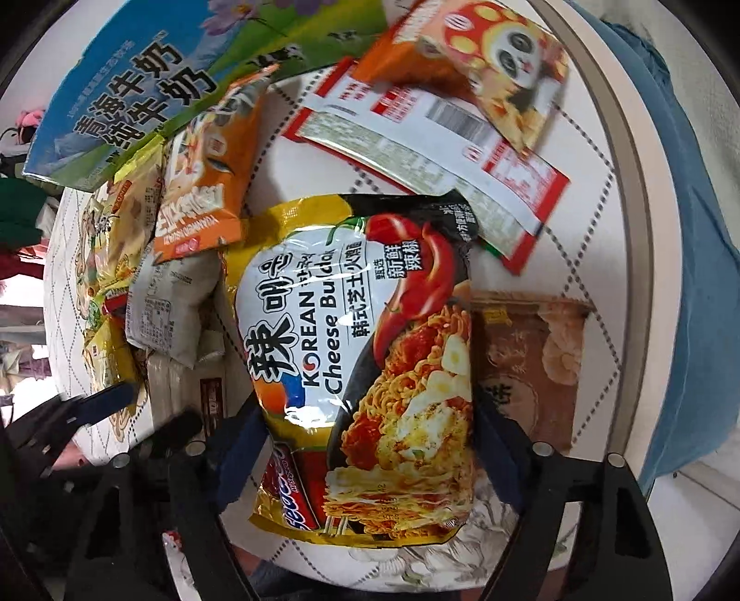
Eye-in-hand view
<question>Say the depth of the spot at (452,124). No need to be exact.</question>
<answer>121 mm or so.</answer>
<question>From the camera's viewpoint, is the spot at (282,148) closer in than the spot at (442,350)?</question>
<answer>No</answer>
<question>Where along the depth axis is the spot at (362,188), counting from the camera? No need to be exact.</question>
<answer>The camera is 133 mm from the spot at (362,188).</answer>
